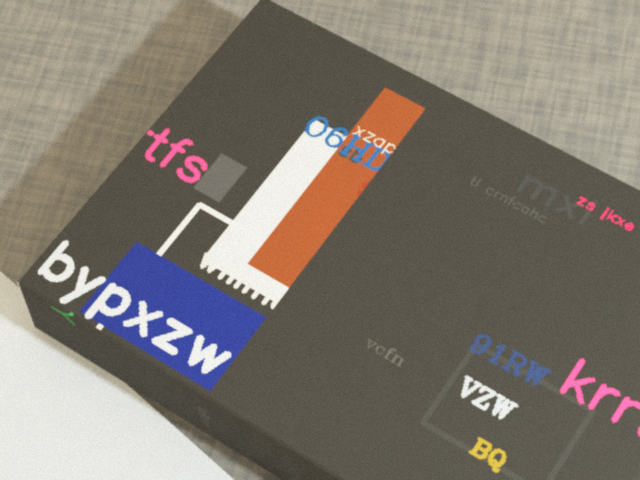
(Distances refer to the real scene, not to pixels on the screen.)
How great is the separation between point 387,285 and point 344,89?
3.25 inches

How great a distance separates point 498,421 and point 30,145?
21.7cm

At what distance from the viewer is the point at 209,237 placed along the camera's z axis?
1.826 ft

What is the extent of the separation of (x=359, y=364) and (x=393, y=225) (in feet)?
0.18

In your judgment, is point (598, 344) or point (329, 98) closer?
point (598, 344)

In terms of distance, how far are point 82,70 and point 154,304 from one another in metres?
0.13

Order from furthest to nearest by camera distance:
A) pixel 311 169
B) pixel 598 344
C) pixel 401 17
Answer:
pixel 401 17 > pixel 311 169 > pixel 598 344

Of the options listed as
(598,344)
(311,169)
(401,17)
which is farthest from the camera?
(401,17)

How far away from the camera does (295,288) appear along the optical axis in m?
0.55

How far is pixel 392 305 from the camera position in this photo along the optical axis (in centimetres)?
54.2

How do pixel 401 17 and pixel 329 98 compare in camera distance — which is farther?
pixel 401 17

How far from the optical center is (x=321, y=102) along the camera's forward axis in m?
0.58

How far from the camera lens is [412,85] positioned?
0.59 meters

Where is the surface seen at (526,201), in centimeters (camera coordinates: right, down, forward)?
(7.2, -1.3, 56.1)

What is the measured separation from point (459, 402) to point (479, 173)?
89mm

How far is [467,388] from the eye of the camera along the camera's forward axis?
52.6 centimetres

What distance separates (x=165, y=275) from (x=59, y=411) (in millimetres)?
62

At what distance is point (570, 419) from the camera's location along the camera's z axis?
20.45 inches

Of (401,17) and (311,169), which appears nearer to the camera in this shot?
(311,169)

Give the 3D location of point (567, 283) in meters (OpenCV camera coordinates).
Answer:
(0.083, 0.015, 0.545)

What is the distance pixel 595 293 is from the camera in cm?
54.3

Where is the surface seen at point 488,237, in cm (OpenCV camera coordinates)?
(5.8, -0.1, 55.4)

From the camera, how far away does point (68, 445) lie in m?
0.56
